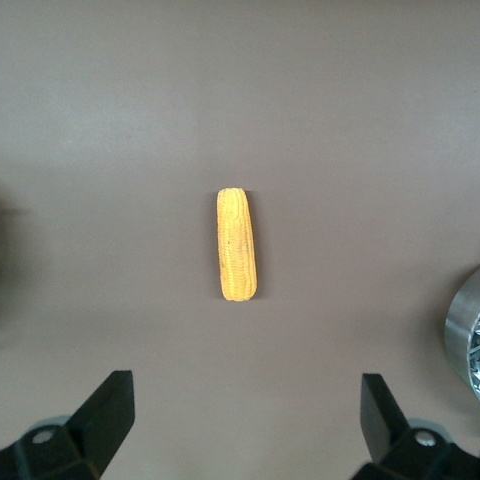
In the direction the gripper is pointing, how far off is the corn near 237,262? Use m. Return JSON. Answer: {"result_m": 0.354}
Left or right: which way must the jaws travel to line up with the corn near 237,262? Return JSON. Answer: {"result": "left"}
